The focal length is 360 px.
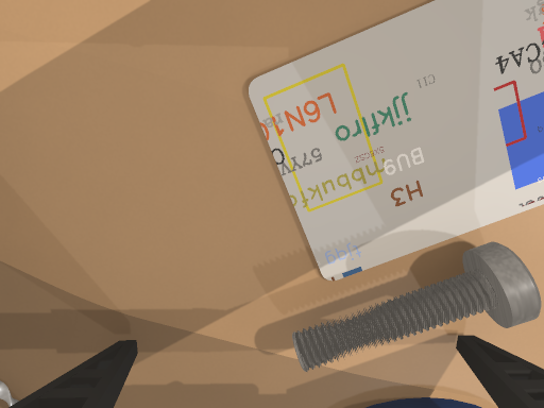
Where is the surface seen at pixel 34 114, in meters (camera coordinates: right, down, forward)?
(-0.054, -0.020, 0.082)

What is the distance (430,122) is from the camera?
0.083 m

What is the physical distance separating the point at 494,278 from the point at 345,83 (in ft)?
0.177

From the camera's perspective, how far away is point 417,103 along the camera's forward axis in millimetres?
82

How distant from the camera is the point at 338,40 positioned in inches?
3.09

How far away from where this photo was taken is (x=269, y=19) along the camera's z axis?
77 millimetres

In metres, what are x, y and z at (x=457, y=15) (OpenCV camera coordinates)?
(0.039, -0.040, 0.077)

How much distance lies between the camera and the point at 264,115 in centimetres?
8.2

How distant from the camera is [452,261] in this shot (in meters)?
0.094

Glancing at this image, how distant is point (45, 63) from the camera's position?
7.9 cm

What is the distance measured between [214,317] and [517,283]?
0.072 metres

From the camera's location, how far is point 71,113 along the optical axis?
0.082 m

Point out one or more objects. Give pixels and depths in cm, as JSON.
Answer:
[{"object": "card", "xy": [410, 130], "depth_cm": 8.3}, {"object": "bolt", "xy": [431, 307], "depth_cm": 8.4}]
